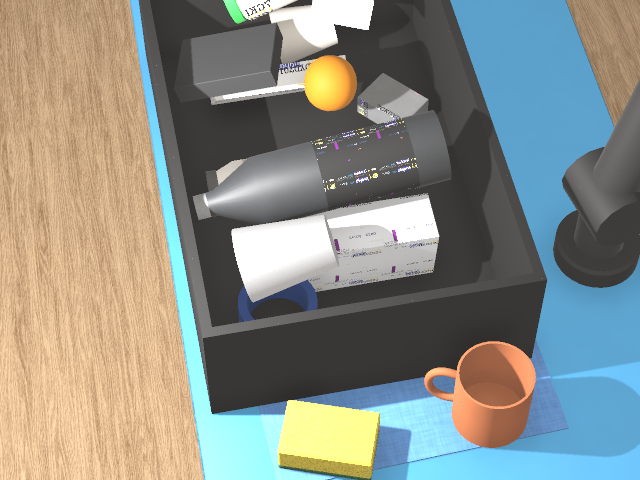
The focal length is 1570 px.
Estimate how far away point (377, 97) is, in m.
2.15
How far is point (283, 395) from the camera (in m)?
1.90
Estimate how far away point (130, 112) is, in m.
3.00
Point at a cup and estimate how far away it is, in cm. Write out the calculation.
Location: (302, 33)
Endpoints: (298, 6), (310, 54)
Size in pixels = √((310 - 298)² + (54 - 6)²) = 49 px
Real size ≈ 6.6 cm
Depth = focal length · real size / size in pixels = 1570 · 6.6 / 49 = 211.5 cm
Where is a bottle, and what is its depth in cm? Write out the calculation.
Location: (332, 172)
Endpoints: (195, 208), (445, 143)
Size in pixels = √((445 - 195)² + (208 - 143)²) = 258 px
Real size ≈ 31.1 cm
Depth = focal length · real size / size in pixels = 1570 · 31.1 / 258 = 189.3 cm
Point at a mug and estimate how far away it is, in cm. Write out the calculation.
Location: (490, 385)
Endpoints: (463, 354), (521, 432)
Size in pixels = √((521 - 463)² + (432 - 354)²) = 97 px
Real size ≈ 11.7 cm
Depth = focal length · real size / size in pixels = 1570 · 11.7 / 97 = 189.4 cm
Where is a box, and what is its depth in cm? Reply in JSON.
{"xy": [380, 241], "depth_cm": 193.1}
